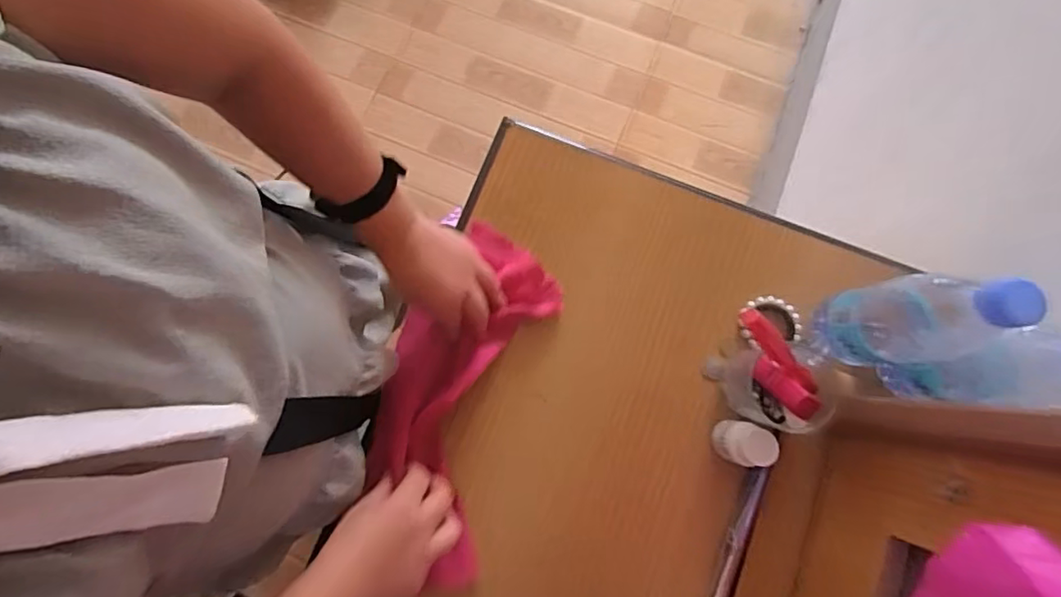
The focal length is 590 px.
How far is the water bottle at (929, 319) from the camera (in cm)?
45.9
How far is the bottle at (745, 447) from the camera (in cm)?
53.2
